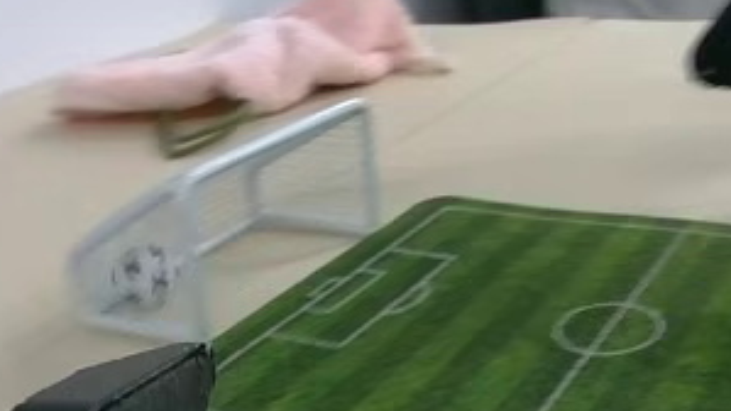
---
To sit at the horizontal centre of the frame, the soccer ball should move right.
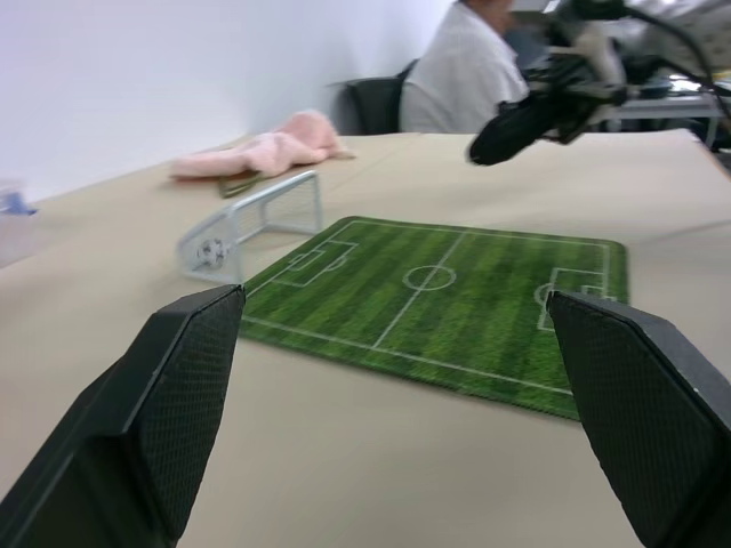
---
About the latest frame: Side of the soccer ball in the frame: left.
